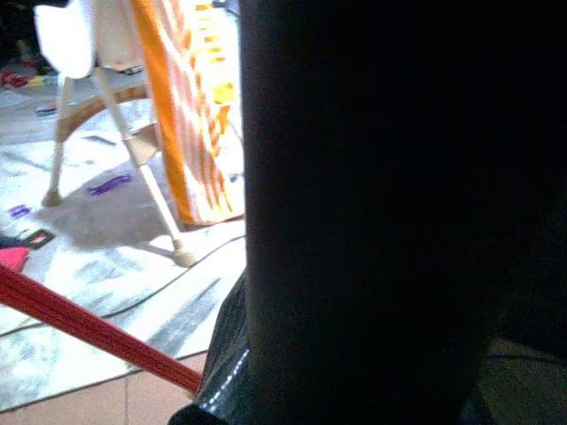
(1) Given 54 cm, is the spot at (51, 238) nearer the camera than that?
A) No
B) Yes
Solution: A
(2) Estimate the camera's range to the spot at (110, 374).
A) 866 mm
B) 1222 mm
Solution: A
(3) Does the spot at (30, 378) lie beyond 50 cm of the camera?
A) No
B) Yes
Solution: B
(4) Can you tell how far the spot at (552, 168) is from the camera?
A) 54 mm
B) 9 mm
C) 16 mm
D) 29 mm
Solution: A
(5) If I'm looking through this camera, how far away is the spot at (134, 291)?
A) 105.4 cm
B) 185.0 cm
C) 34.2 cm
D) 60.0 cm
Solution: A
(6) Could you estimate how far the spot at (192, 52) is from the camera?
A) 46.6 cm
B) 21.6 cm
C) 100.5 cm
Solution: C
